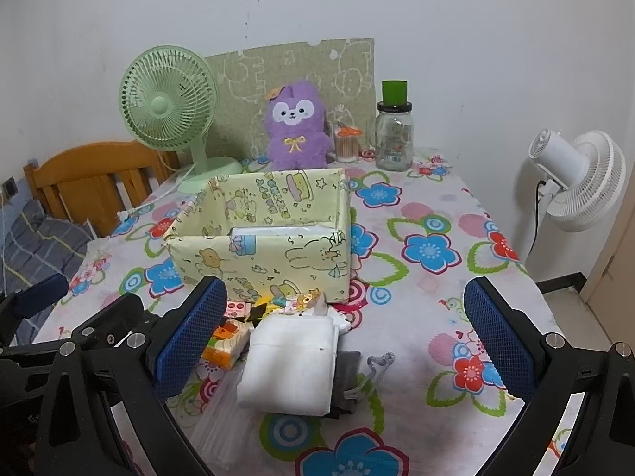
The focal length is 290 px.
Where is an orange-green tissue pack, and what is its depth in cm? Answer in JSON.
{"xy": [225, 343], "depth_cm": 21.9}
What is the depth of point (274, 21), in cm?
56.3
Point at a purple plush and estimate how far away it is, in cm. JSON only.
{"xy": [297, 133], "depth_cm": 57.5}
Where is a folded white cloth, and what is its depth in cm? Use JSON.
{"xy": [292, 362], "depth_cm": 18.3}
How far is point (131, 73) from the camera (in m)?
0.393
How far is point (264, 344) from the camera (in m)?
0.197
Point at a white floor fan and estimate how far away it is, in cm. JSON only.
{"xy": [575, 177], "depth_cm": 53.7}
